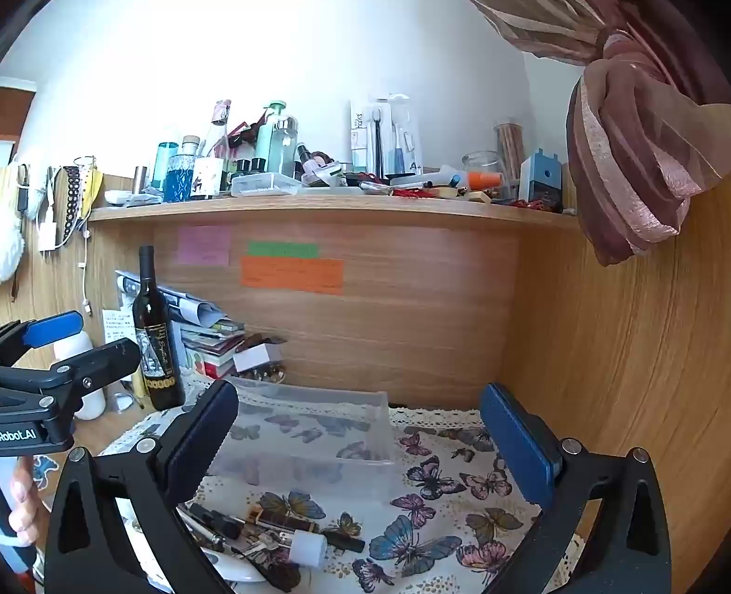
farther of the surface at (188, 348) and the surface at (152, 133) = surface at (152, 133)
the surface at (448, 330) depth value (inches) = 20
the surface at (470, 392) range from camera (inches) = 21
Euclidean the surface at (152, 133)–the surface at (188, 348) (inches) = 23
